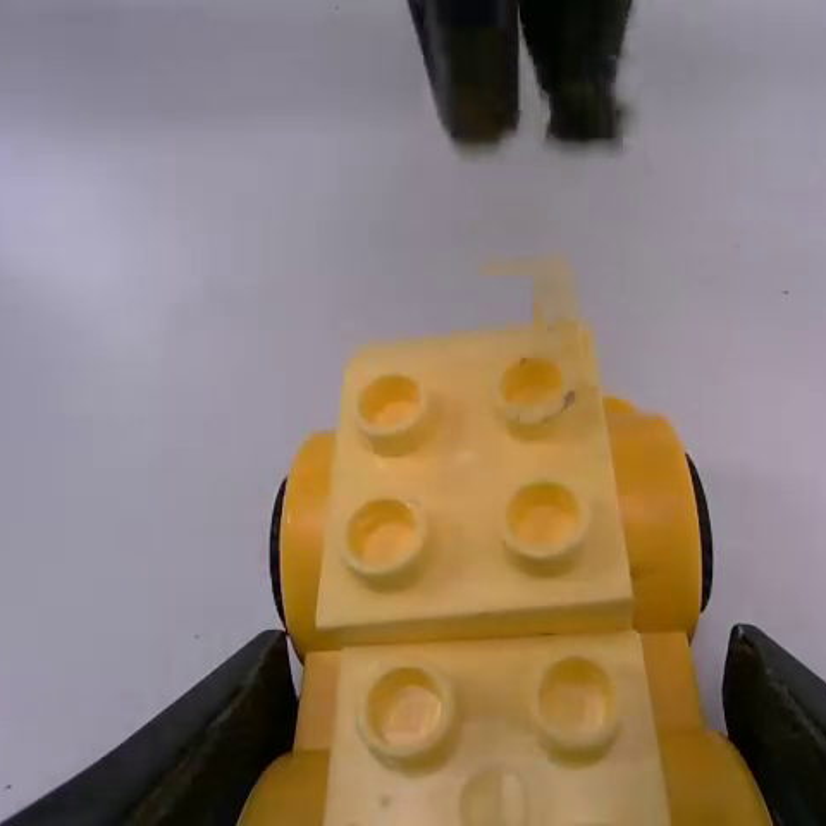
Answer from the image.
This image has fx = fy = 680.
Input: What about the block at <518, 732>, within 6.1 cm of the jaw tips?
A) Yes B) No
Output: A) Yes
